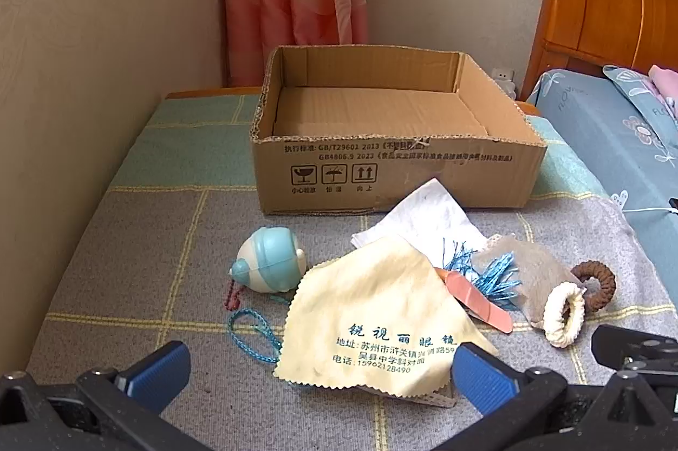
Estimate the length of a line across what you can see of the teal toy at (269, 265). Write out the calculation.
True size ≈ 4.7 cm
Endpoints: (257, 291), (287, 228)
Size in pixels = √((287 − 257)² + (291 − 228)²) = 70 px
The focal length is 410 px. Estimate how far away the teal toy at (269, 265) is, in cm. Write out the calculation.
Distance from the camera = focal length × true size ÷ size in pixels = 410 × 4.7 ÷ 70 = 27.5 cm
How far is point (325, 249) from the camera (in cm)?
32.3
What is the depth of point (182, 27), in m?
0.572
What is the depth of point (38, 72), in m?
0.253
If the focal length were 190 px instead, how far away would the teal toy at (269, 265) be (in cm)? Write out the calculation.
Distance from the camera = focal length × true size ÷ size in pixels = 190 × 4.7 ÷ 70 = 12.8 cm
